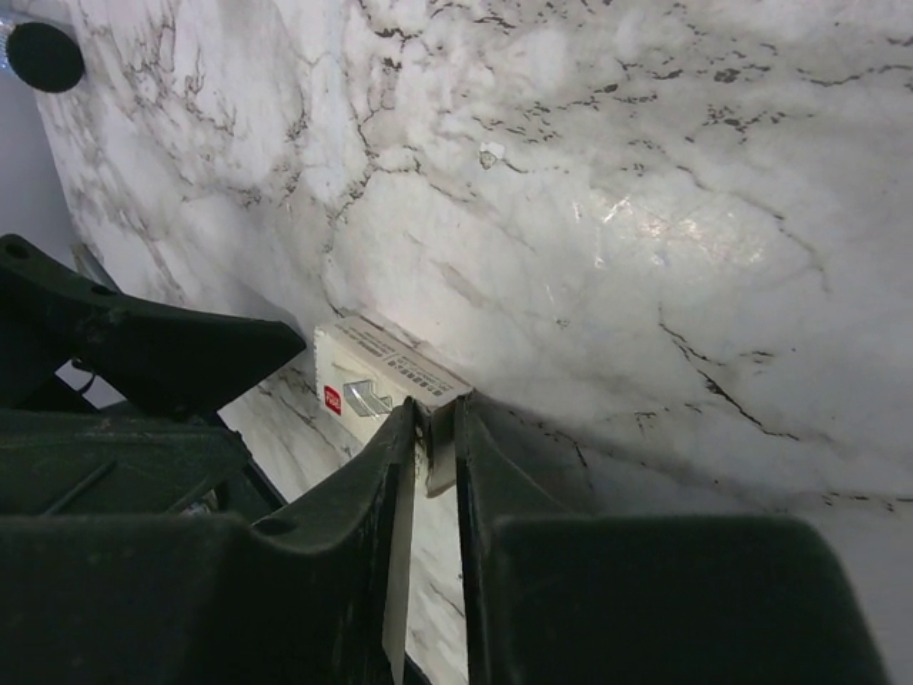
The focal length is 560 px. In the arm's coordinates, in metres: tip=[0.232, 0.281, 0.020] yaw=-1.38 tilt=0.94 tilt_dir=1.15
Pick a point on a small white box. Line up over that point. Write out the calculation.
Small white box: pixel (368, 371)
Spot straight below the gripper: (437, 419)
Gap right in the picture ≈ -0.023 m
Gap up in the picture ≈ 0.008 m
Picture right, in the arm's axes = (cos(yaw), sin(yaw)) = (cos(-1.38), sin(-1.38)) = (0.190, -0.982)
Picture up, in the arm's axes = (-sin(yaw), cos(yaw)) = (0.982, 0.190)
Move = gap right * picture right + gap up * picture up = -0.023 * (0.190, -0.982) + 0.008 * (0.982, 0.190) = (0.003, 0.024) m
New position = tip + move = (0.232, 0.281) + (0.003, 0.024) = (0.235, 0.305) m
Length of the move = sqrt(0.003^2 + 0.024^2) = 0.024 m
Lined up before moving (within 0.02 m)? 0.024 >= 0.02, so no
